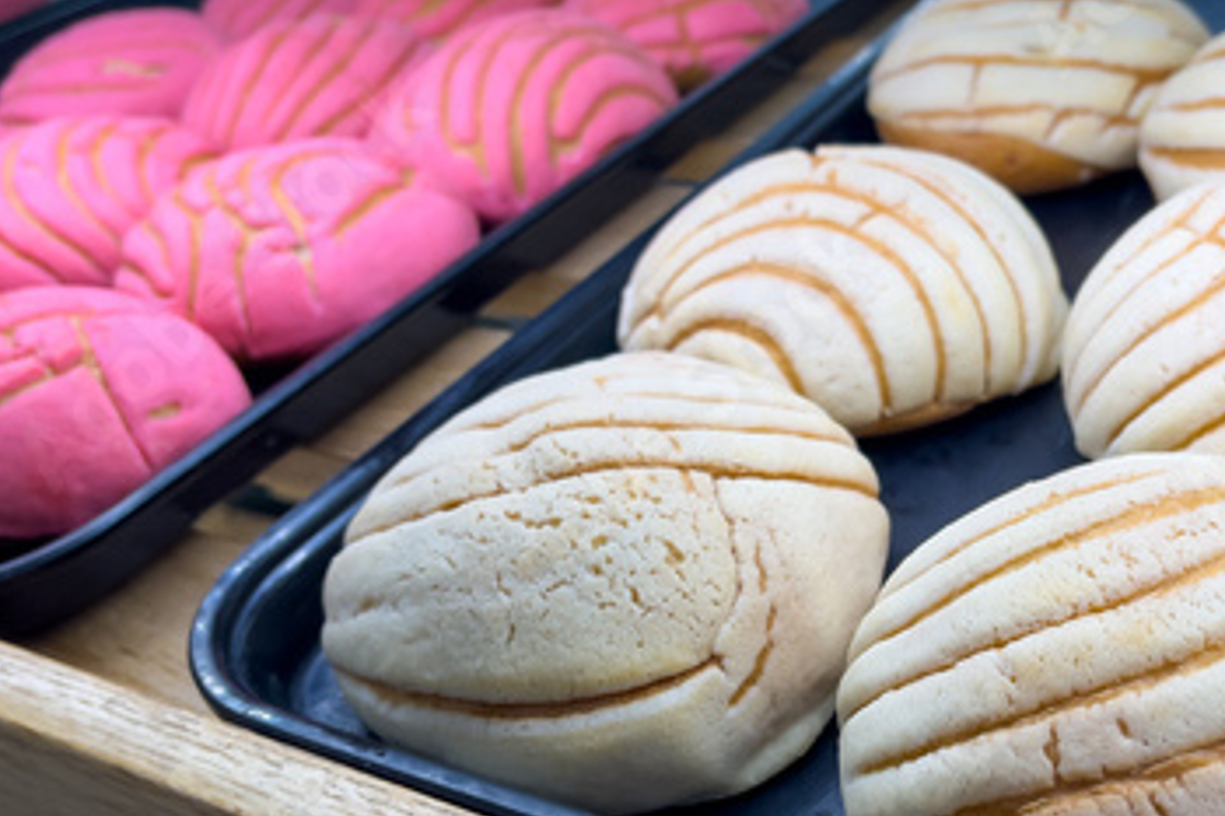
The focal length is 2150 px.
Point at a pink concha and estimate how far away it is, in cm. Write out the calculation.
Location: (292, 246)
Edge pixels: (117, 274), (474, 218)
Span in pixels = sqrt((474 - 117)^2 + (274 - 218)^2) = 361 px
Actual span: about 10.3 cm
Depth = focal length * actual span / span in pixels = 2150 * 10.3 / 361 = 61.3 cm
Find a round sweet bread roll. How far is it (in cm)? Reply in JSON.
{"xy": [1163, 737], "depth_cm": 40.1}
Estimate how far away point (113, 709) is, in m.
0.452
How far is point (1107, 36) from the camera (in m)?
0.639
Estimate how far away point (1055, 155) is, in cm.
62.5
